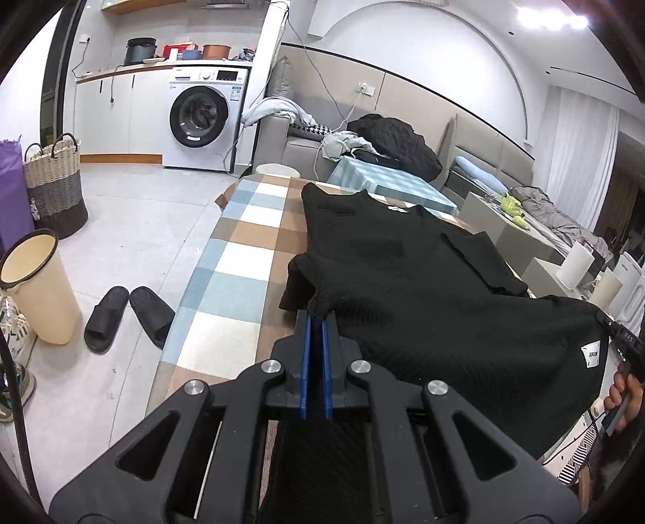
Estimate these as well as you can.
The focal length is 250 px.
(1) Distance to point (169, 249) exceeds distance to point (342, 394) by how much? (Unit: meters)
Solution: 1.09
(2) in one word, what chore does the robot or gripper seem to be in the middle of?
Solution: folding
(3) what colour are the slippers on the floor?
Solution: black
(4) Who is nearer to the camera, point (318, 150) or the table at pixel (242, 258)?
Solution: table at pixel (242, 258)
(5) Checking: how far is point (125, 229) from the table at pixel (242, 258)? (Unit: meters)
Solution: 1.34
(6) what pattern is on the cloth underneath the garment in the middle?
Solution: it has a checked pattern of blue, white and brown squares.
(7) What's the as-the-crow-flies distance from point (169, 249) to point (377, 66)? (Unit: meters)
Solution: 2.75
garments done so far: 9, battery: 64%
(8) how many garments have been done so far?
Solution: 9 garments
